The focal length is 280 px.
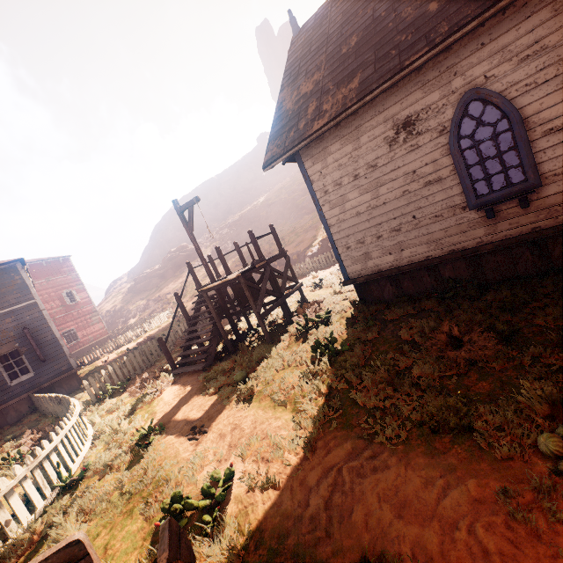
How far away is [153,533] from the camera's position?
3625mm

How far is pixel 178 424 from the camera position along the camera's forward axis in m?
6.26

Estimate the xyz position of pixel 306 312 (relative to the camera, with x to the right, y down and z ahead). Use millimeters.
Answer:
(831, 1035, 9328)

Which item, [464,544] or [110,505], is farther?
[110,505]

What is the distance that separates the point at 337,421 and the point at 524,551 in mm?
2346

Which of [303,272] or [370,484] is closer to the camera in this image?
[370,484]

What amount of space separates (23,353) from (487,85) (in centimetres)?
1971

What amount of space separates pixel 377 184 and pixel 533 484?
20.4ft

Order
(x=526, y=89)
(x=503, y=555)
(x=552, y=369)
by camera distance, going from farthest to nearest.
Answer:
(x=526, y=89), (x=552, y=369), (x=503, y=555)

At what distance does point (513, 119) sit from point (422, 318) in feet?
13.6

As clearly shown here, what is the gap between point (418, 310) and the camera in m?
6.72

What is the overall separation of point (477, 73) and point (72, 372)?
1925cm

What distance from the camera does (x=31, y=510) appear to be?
539 centimetres

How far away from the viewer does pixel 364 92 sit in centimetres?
607

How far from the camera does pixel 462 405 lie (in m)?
3.40

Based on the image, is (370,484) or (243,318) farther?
(243,318)

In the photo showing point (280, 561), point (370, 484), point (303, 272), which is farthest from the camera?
point (303, 272)

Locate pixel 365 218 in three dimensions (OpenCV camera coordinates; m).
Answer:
(2.23, -1.67, 7.47)

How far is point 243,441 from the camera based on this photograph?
4.70m

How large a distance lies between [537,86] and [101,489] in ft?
34.0

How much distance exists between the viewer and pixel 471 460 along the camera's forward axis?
9.35ft

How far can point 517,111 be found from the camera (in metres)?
5.16

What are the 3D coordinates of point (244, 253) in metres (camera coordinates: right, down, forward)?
(-5.13, -3.89, 39.56)
